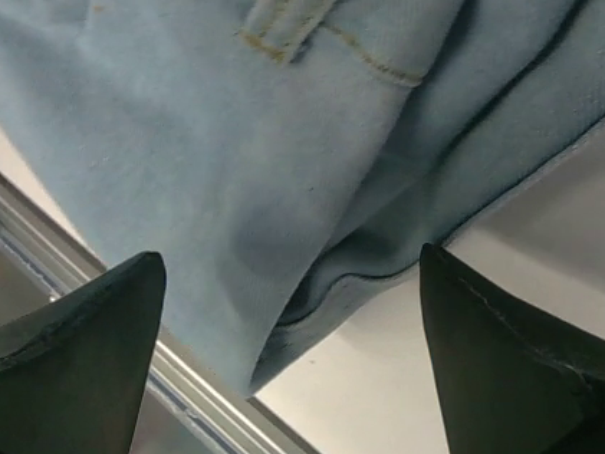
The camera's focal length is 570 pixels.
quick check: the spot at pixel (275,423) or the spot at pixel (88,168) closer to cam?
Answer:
The spot at pixel (88,168).
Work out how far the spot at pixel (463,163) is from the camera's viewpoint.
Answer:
0.131m.
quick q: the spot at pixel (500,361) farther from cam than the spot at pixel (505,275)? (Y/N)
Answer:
N.
